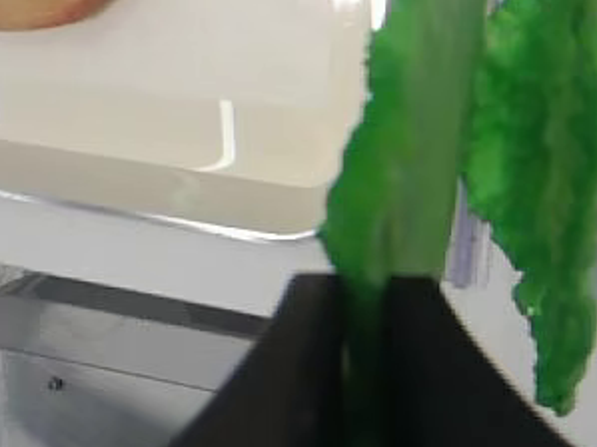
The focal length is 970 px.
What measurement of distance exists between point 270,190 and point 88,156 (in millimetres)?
66

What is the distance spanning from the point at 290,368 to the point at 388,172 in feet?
0.108

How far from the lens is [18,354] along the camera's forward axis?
670 mm

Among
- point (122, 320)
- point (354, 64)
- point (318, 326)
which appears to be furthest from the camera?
point (122, 320)

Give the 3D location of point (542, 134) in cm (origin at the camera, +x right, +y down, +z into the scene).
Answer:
(5.3, -1.9, 20.8)

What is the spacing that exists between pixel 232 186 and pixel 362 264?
0.670 ft

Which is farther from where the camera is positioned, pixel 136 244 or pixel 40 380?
pixel 40 380

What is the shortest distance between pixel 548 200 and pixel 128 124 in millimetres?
162

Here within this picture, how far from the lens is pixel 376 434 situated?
118mm

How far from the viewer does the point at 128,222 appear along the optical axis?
34.3cm

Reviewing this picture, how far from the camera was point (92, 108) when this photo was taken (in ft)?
1.078

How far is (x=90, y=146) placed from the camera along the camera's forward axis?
0.334 meters

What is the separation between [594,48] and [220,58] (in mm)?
134

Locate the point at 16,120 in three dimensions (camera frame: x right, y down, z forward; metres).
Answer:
(-0.096, -0.035, 0.339)

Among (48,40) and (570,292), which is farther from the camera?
(48,40)

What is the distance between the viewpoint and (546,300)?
0.708ft

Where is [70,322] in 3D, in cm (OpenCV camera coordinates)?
(-14.6, 6.3, 65.0)

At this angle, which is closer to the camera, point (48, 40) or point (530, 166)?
point (530, 166)

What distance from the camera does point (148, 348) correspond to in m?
0.638

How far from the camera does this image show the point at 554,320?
0.217m

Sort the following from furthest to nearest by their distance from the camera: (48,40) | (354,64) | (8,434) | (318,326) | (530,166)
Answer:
(8,434) > (48,40) > (354,64) > (530,166) > (318,326)

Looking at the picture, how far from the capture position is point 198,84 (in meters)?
0.315
